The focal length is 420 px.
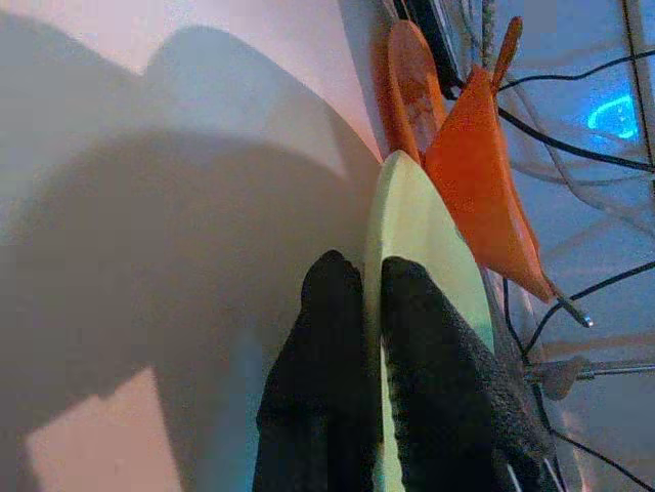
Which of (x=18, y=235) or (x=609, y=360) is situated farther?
(x=609, y=360)

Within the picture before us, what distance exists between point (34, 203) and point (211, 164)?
0.04m

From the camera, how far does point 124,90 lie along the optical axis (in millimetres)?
84

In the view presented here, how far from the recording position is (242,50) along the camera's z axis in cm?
12.1

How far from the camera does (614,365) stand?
562mm

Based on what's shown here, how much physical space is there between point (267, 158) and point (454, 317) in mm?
73

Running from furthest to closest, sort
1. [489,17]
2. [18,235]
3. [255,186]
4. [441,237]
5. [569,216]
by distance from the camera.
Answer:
[569,216] → [489,17] → [441,237] → [255,186] → [18,235]

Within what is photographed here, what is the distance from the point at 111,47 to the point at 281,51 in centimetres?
6.9

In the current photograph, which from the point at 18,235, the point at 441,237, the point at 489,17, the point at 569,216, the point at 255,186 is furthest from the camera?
the point at 569,216

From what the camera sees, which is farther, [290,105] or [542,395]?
[542,395]

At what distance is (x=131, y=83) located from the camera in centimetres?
8.6

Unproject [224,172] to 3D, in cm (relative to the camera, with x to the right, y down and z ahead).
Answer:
(-2.7, -1.8, 10.4)

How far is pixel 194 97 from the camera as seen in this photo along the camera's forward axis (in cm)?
10.1

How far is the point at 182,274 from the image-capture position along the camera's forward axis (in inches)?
3.36

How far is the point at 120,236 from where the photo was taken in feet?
0.25

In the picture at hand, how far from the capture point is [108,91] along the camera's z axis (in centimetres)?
8.1

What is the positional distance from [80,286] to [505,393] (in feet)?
0.23

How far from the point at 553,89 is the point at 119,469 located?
50.5cm

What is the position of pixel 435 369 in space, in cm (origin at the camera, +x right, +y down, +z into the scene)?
(1.6, 1.9, 6.4)

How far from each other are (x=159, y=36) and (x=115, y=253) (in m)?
0.05

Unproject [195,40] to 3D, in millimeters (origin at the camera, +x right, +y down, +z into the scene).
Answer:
(-34, -52, 105)

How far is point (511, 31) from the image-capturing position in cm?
23.0

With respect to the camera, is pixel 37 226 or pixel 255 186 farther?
pixel 255 186
